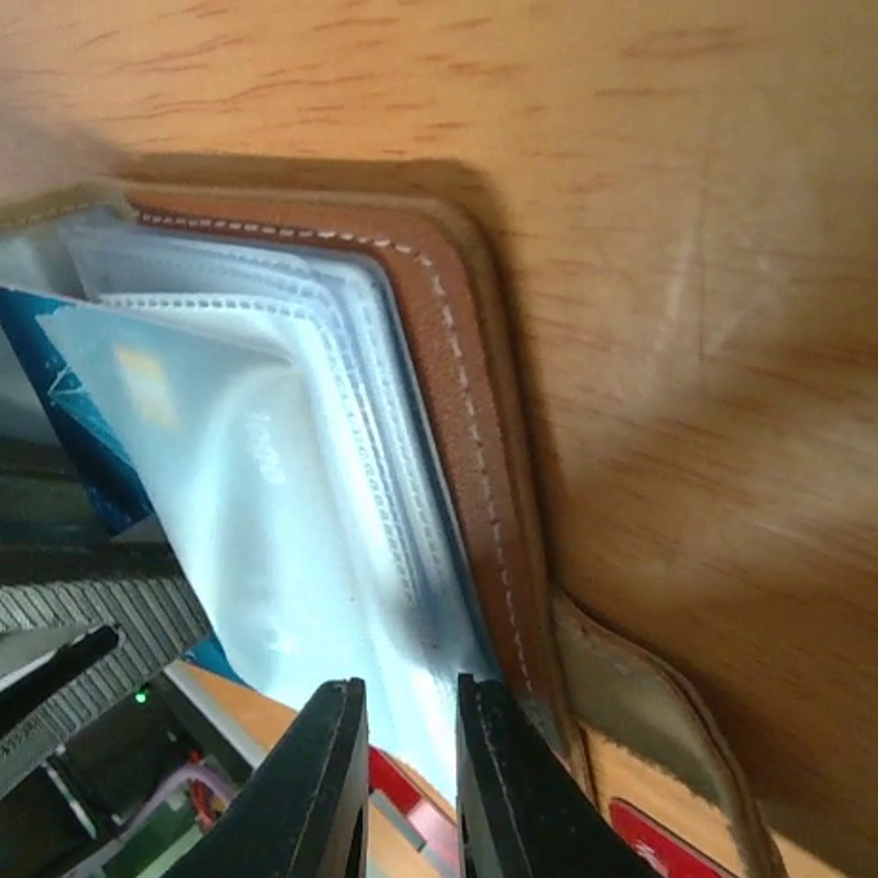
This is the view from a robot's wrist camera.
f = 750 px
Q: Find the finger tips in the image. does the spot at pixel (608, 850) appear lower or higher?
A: lower
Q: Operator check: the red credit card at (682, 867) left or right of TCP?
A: right
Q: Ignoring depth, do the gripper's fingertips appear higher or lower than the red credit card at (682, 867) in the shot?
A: higher
